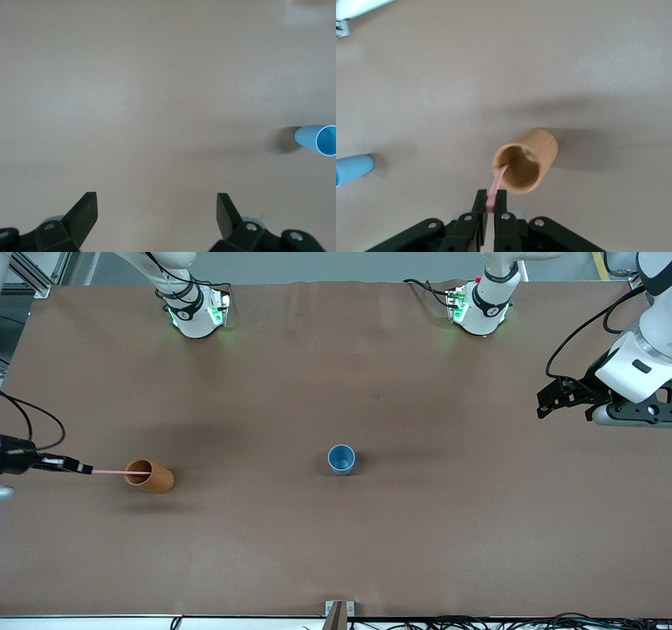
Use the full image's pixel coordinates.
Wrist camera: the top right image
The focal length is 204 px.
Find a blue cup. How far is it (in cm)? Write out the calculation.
Pixel: (352, 169)
Endpoints: (350, 156), (356, 178)
Size in the image = √((356 - 350)² + (178 - 156)²) = 23 px
Actual size ≈ 6.8 cm
Depth = focal length · actual size / size in the image = 204 · 6.8 / 23 = 60.3 cm
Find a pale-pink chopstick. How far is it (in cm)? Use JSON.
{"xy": [498, 185], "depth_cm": 18.2}
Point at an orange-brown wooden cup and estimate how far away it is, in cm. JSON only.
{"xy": [526, 160], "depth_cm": 41.2}
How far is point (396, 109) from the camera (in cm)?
56.8
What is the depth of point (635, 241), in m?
0.38
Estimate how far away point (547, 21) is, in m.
0.37
